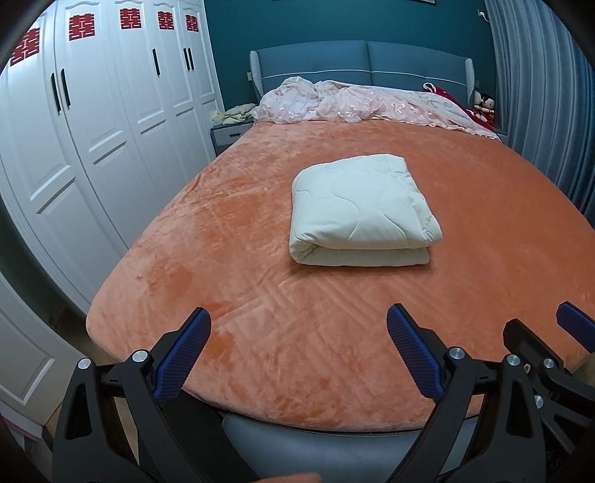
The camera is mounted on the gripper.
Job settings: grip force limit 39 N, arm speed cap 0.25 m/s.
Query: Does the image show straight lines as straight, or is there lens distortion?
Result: Noticeable wide-angle lens distortion
Query: Work out how far the red cloth at 443,93 is from the camera's viewpoint. No need to be exact. Reply in plain English.
Result: Depth: 1214 millimeters.
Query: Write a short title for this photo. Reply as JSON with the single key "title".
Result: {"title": "Robot Grippers Facing a Bedroom Bed"}
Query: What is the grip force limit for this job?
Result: The grip force limit is 39 N.
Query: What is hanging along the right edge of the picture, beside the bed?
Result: A blue-grey curtain
Query: Measure how far the orange bed cover at 231,230 and the nightstand at 231,132 are from each other. No need to be exact. Reply in plain English.
Result: That's roughly 1605 millimeters.
